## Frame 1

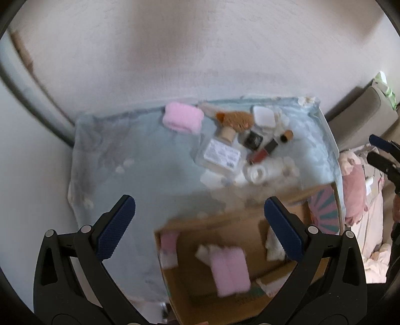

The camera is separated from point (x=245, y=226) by 25 cm.
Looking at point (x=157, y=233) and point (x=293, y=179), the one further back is point (x=293, y=179).
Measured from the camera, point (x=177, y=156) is 29 cm away.
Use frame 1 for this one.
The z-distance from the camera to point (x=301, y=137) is 32 cm.
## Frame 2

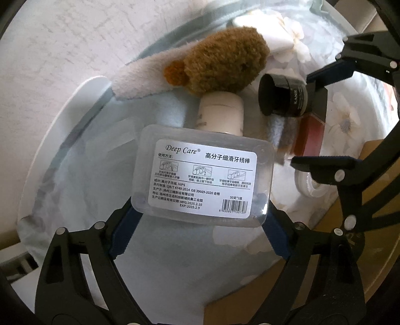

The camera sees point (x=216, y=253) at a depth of 14 cm.
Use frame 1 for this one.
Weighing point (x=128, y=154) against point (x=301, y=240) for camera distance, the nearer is point (x=301, y=240).
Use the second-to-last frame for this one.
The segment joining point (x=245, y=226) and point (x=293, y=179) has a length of 16 cm.
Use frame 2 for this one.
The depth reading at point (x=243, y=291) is 14 cm.
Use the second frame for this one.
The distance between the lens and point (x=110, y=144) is 15 cm.
